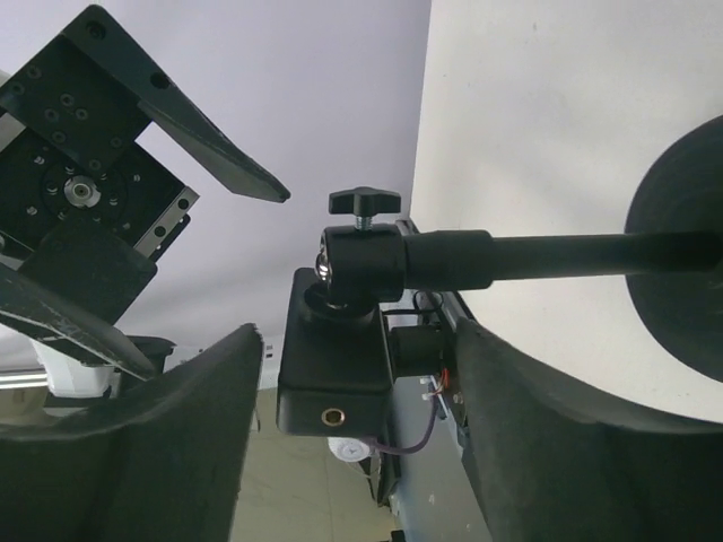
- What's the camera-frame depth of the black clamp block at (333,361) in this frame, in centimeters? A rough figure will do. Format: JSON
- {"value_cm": 14}
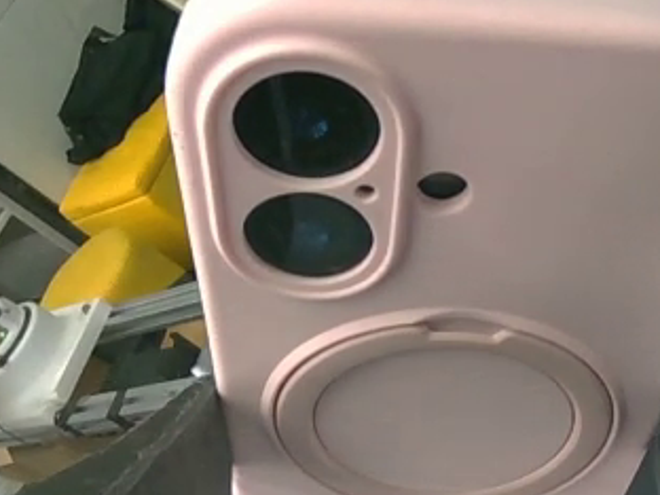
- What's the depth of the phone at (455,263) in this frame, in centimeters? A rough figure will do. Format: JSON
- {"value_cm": 11}
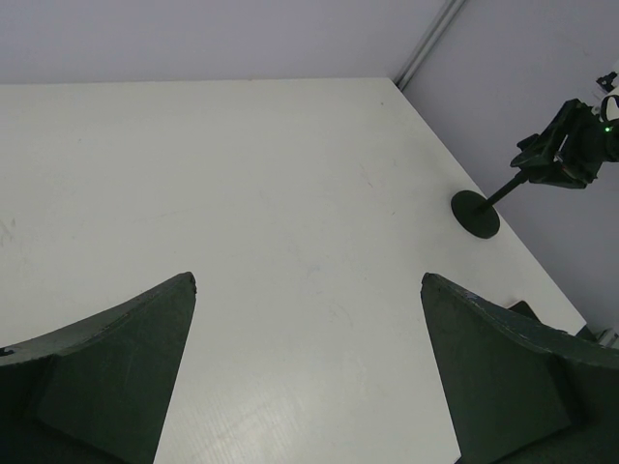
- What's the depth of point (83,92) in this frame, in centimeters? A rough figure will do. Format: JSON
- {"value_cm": 54}
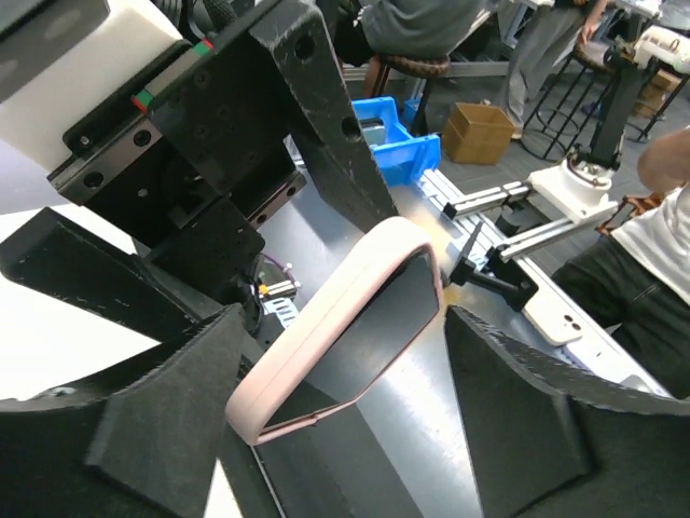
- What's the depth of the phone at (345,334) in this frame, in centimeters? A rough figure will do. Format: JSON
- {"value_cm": 12}
